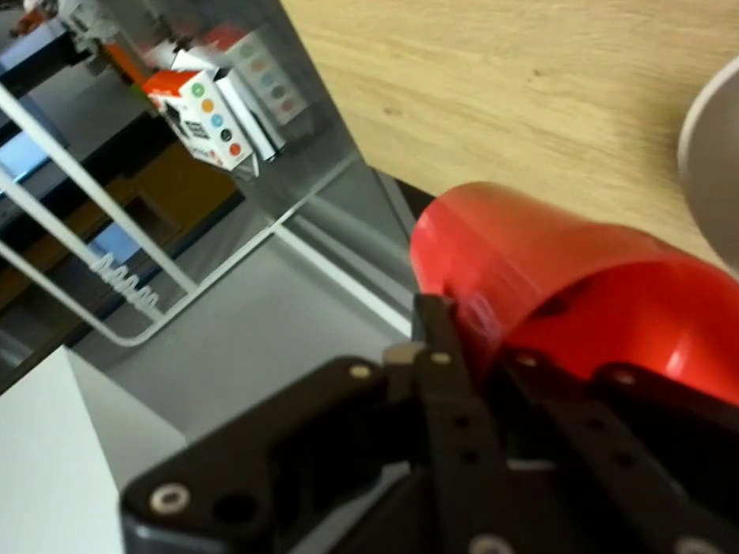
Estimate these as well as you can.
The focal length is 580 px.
Judging by depth only, is the spot at 457,407 nearer to the viewer than the spot at 733,367?
A: No
B: Yes

B

Judging by depth only, is the spot at 410,89 nearer to the viewer than the spot at 102,430?
A: Yes
B: No

A

Judging by depth only, is the spot at 397,526 nearer to the viewer than the spot at 531,297?
A: Yes
B: No

A

Tell me how far into the scene the spot at 424,55 sits, measured from the camera.
A: 45.0 cm
B: 66.5 cm

A

Checking: how far is the spot at 410,89 from the spot at 102,430?
A: 59.1 cm
B: 117.4 cm
C: 29.7 cm
D: 15.0 cm

A

